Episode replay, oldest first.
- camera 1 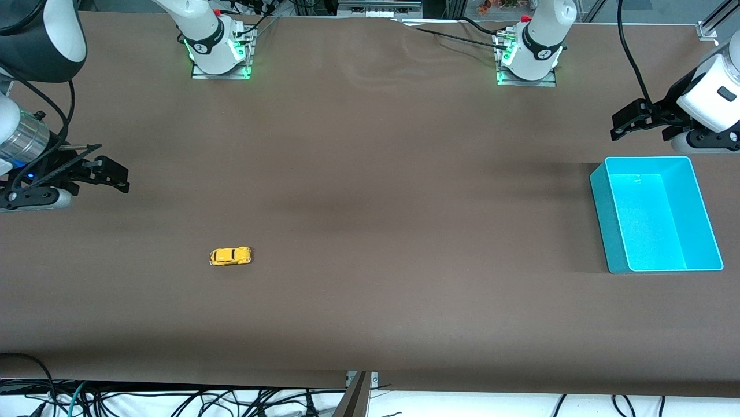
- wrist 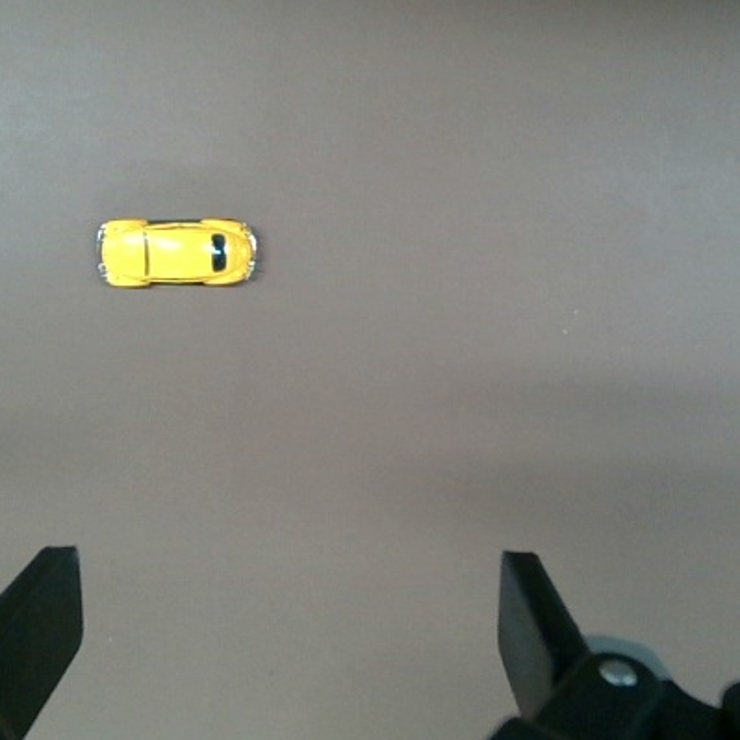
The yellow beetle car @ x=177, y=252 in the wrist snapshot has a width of 0.043m.
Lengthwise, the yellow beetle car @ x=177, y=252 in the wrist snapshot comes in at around 0.110m.
